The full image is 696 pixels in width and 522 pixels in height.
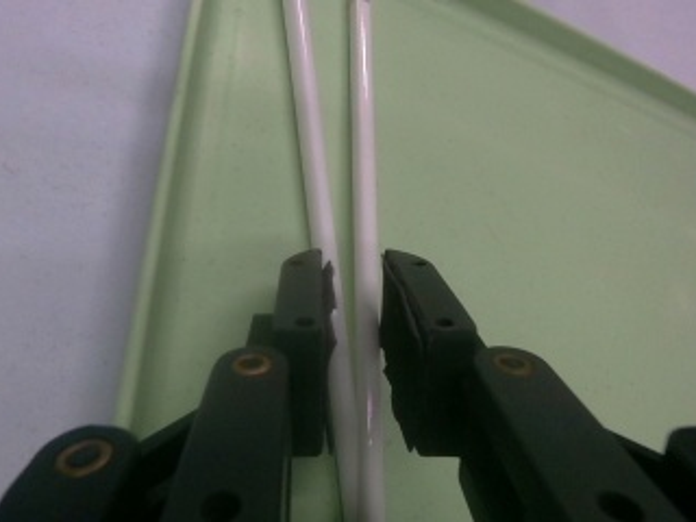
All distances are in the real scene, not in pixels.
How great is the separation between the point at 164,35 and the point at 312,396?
11.3cm

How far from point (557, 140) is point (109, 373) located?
0.192 metres

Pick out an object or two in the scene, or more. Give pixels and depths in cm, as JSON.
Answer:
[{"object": "green tray", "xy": [553, 251], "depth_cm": 17.6}]

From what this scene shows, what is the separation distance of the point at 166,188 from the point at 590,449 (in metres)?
0.095

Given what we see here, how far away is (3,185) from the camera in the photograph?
0.094 metres

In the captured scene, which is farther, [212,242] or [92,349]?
[212,242]

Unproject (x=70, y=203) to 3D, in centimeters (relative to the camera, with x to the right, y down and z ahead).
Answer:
(-6.2, -1.3, 10.0)

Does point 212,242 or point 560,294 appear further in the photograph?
point 560,294

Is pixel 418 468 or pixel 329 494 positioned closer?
pixel 329 494

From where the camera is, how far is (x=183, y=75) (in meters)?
0.112

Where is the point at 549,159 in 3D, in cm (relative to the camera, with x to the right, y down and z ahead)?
(8.0, -4.1, 19.7)

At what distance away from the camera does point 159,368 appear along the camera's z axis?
0.315 feet

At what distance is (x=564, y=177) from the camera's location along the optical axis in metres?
0.198

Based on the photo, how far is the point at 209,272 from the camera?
0.109 meters

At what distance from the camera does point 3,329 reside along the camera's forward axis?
0.279 ft

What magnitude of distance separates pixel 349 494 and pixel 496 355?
0.042 meters

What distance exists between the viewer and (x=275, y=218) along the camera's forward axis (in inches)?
4.85

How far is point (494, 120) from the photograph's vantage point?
189 millimetres
